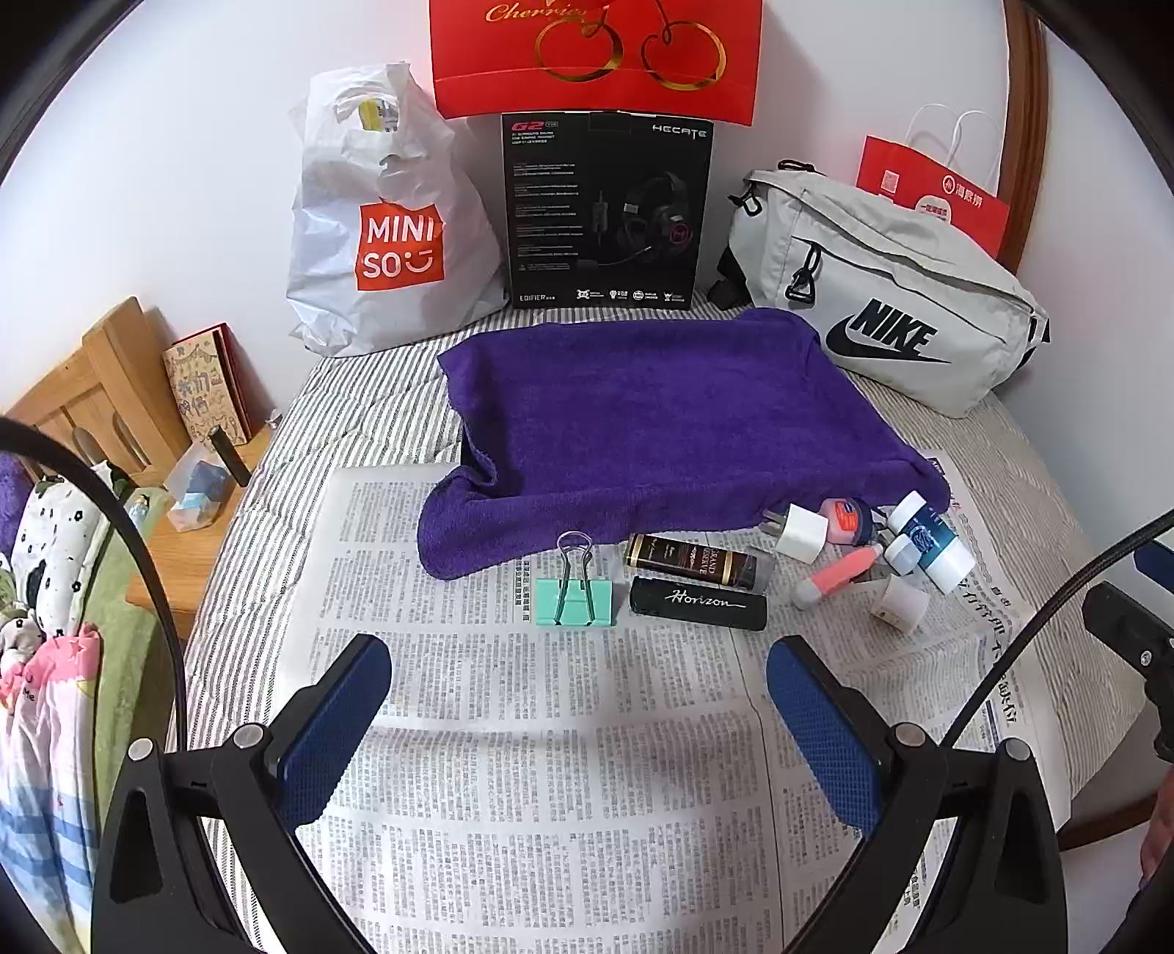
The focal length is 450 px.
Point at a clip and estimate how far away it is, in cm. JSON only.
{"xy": [560, 604], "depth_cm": 24.1}
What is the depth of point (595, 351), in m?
0.393
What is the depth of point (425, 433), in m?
0.351
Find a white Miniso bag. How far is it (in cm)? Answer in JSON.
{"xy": [397, 253], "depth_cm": 33.5}
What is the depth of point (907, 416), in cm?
37.8
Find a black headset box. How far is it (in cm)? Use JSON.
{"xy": [605, 194], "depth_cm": 37.6}
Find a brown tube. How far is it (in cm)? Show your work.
Pixel: (679, 558)
Opposite edges: (627, 547), (759, 574)
Apparent span = √((759 − 627)² + (574 − 547)²) = 135 px
Physical span ≈ 8.1 cm
Depth = focal length × physical span ÷ apparent span = 450 × 8.1 ÷ 135 = 27.0 cm
